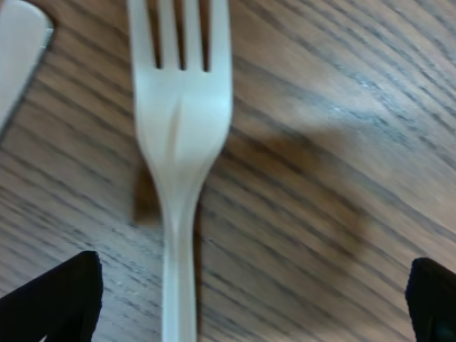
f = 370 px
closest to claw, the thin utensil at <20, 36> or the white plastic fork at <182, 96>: white plastic fork
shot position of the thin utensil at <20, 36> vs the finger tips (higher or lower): higher
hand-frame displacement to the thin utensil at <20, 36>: left: 2.5 inches; up: 2.1 inches; forward: 1.1 inches
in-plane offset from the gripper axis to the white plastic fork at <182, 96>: left: 0.8 inches; up: 1.5 inches
